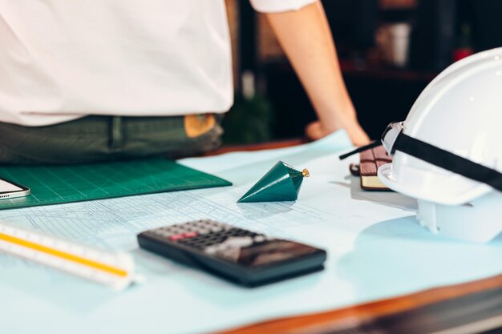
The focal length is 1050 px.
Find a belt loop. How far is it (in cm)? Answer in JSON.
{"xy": [115, 134], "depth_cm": 136.9}
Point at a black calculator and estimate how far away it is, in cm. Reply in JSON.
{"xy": [232, 251], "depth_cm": 88.0}
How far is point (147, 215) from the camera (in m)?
1.064
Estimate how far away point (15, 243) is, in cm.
94.0
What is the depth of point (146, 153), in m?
1.407
